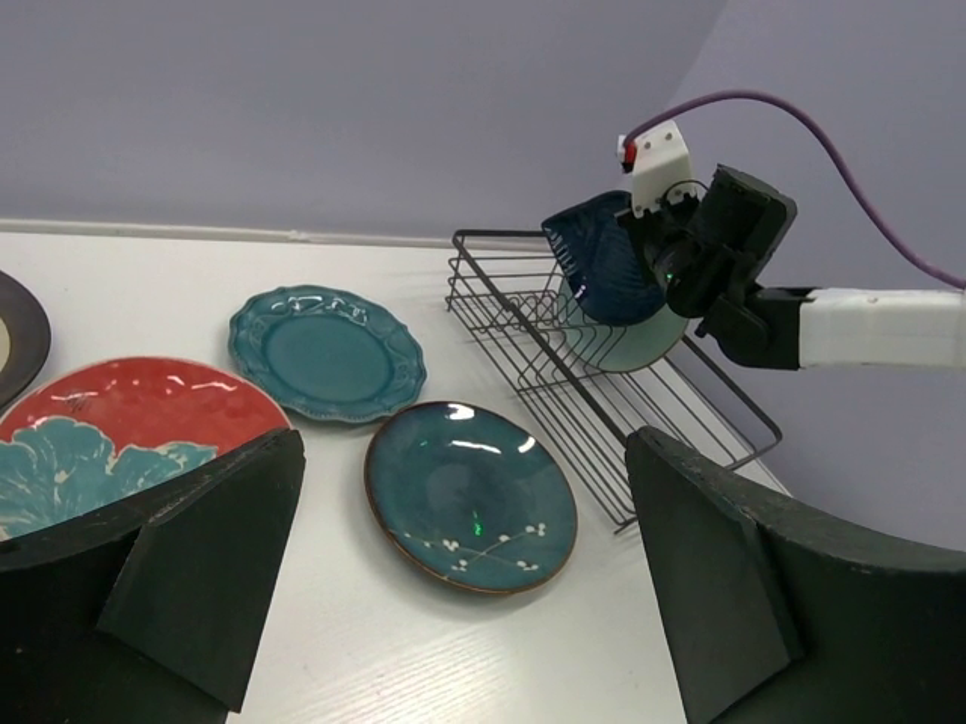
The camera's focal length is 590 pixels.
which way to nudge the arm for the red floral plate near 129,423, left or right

Left.

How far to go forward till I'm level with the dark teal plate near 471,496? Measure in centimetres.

Roughly 18.3 cm.

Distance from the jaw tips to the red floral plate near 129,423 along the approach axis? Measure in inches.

Roughly 7.3 in.

